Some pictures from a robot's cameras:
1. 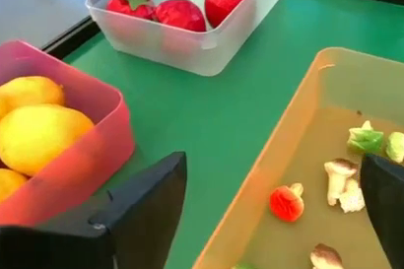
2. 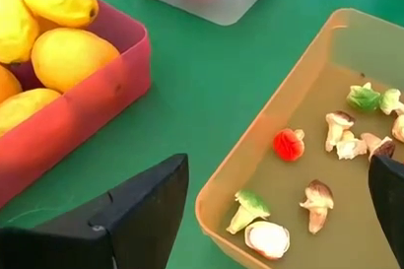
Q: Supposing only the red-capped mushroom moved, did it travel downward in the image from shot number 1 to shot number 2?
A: No.
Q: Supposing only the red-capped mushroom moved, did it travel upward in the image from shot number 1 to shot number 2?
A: Yes.
